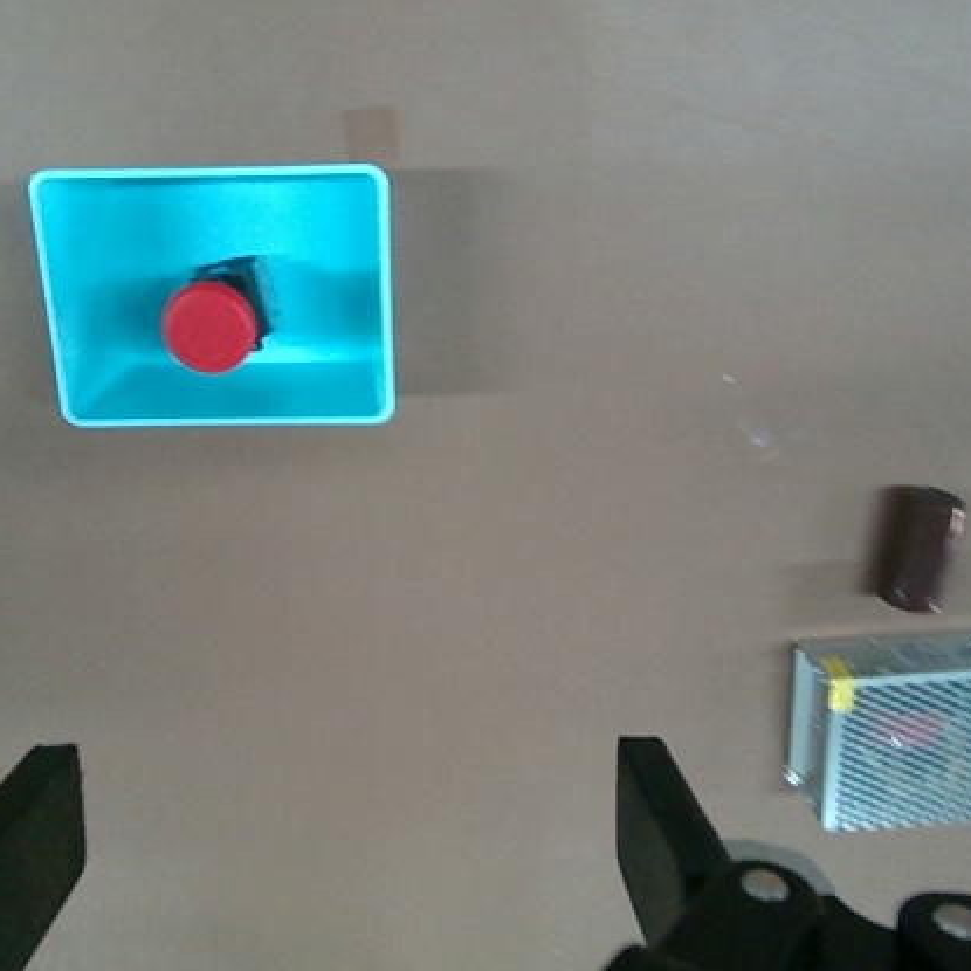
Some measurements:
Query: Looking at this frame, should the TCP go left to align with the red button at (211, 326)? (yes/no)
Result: Yes.
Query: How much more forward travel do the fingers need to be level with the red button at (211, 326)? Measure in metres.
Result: 0.215 m.
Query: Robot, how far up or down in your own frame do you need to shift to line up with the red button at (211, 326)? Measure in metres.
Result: Up by 0.082 m.
